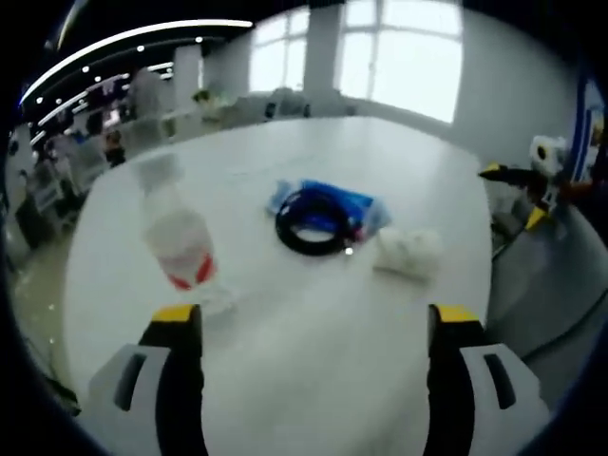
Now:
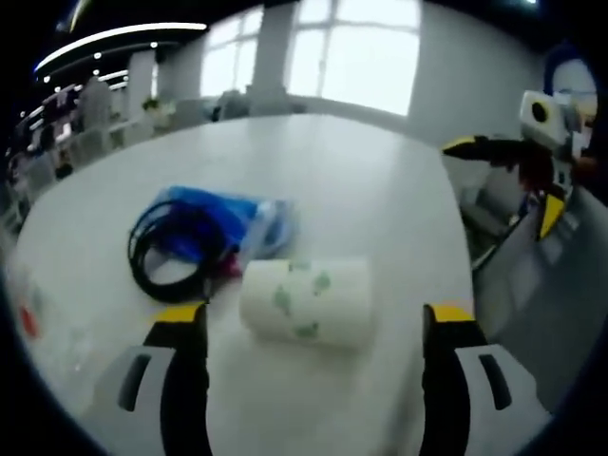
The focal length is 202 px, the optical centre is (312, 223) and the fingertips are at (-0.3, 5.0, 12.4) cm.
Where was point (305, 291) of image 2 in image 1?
[413, 243]
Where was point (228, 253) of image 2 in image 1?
[354, 225]
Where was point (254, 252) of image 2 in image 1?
[368, 227]
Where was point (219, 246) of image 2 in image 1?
[346, 221]
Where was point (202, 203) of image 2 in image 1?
[330, 193]
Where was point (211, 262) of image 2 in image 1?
[344, 230]
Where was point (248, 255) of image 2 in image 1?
[365, 228]
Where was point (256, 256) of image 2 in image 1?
[370, 229]
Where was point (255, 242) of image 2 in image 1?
[368, 221]
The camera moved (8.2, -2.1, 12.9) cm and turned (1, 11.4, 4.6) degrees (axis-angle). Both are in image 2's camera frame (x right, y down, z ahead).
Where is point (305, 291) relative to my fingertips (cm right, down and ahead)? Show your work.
Same point in image 1: (413, 243)
Lens distortion: too large to triangulate
Estimated depth ≈ 11.7 cm
Right of the camera ≈ -0.4 cm
Down from the camera ≈ 4.1 cm
From the fingertips = (right, down, depth) - fingertips = (-0.4, 4.1, 11.7) - (-0.3, 5.0, 12.4) = (-0.1, -0.9, -0.7) cm
Between the fingers? yes
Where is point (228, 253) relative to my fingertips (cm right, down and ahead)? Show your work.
Same point in image 1: (354, 225)
Lens distortion: too large to triangulate
Estimated depth ≈ 17.3 cm
Right of the camera ≈ -7.7 cm
Down from the camera ≈ 2.7 cm
From the fingertips = (right, down, depth) - fingertips = (-7.7, 2.7, 17.3) - (-0.3, 5.0, 12.4) = (-7.4, -2.3, 4.9) cm
Between the fingers? no
